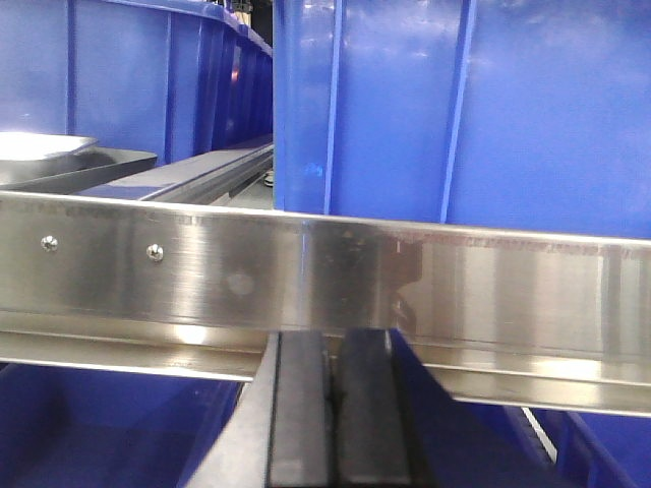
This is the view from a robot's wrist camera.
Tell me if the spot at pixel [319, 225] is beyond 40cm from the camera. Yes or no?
no

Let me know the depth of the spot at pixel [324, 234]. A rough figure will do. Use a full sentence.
The spot at pixel [324, 234] has a depth from the camera of 26cm.

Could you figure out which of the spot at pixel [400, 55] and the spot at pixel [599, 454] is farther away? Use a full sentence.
Between the spot at pixel [400, 55] and the spot at pixel [599, 454], the greater distance from the camera belongs to the spot at pixel [599, 454].

